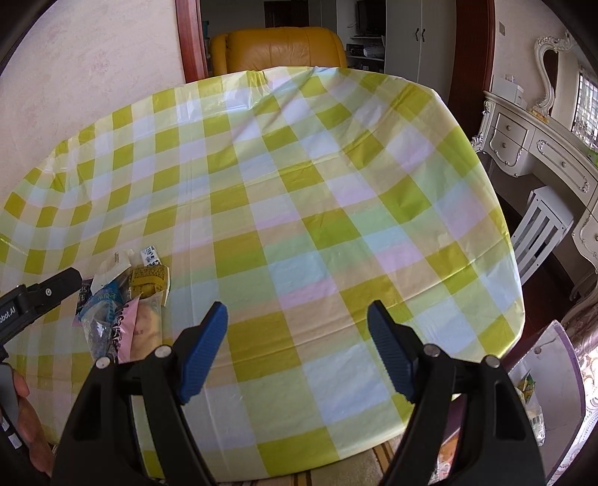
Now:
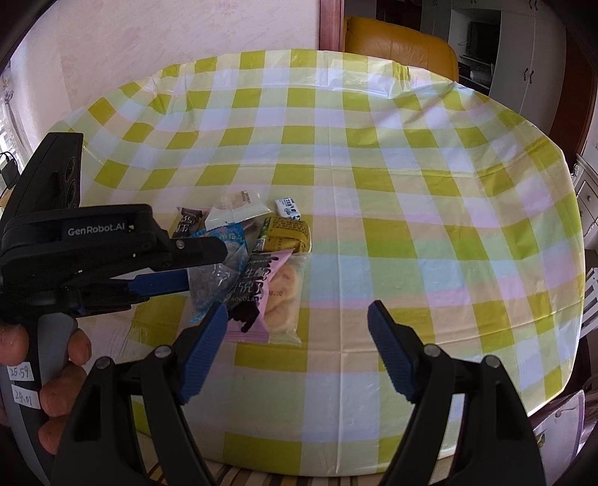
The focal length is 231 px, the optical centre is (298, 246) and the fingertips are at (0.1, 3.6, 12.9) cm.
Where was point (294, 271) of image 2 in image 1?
[150, 311]
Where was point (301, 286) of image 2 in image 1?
[160, 322]
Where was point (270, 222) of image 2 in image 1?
[132, 275]
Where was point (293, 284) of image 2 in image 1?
[151, 322]
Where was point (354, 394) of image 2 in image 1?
[221, 406]
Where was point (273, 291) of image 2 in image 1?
[137, 331]
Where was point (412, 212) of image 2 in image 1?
[265, 218]
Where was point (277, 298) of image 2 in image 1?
[141, 336]
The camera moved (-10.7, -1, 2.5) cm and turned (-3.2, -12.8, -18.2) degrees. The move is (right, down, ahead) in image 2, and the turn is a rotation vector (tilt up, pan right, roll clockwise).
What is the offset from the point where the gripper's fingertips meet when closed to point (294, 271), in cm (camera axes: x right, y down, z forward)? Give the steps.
Same point in image 1: (150, 311)
Lens distortion: too large to triangulate
Depth ≈ 18.7 cm
Right of the camera = (x − centre x) × depth ÷ focal length = (294 − 298) × 18.7 ÷ 231 = -0.3 cm
Down from the camera = (y − centre y) × depth ÷ focal length = (271 − 246) × 18.7 ÷ 231 = 2.0 cm
Offset = (right, down, depth) − fingertips = (-0.3, 2.0, 18.7) − (0.1, 3.6, 12.9) = (-0.4, -1.6, 5.8) cm
Between the fingers? no
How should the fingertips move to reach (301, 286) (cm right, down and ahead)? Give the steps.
Same point in image 1: (160, 322)
Lens distortion: too large to triangulate
Depth ≈ 18.9 cm
Right of the camera = (x − centre x) × depth ÷ focal length = (301 − 298) × 18.9 ÷ 231 = 0.2 cm
Down from the camera = (y − centre y) × depth ÷ focal length = (286 − 246) × 18.9 ÷ 231 = 3.3 cm
Offset = (right, down, depth) − fingertips = (0.2, 3.3, 18.9) − (0.1, 3.6, 12.9) = (0.1, -0.3, 6.0) cm
Between the fingers? no
